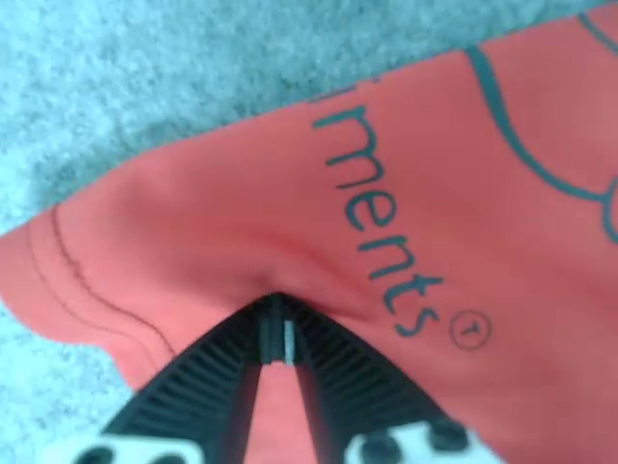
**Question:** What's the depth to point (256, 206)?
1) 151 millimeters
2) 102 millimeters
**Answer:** 2)

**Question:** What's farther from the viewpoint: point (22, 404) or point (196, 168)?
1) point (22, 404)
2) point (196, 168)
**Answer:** 1)

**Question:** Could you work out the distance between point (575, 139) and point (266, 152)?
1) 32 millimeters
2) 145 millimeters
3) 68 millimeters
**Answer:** 3)

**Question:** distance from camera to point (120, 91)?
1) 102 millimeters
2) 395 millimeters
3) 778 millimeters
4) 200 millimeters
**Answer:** 1)

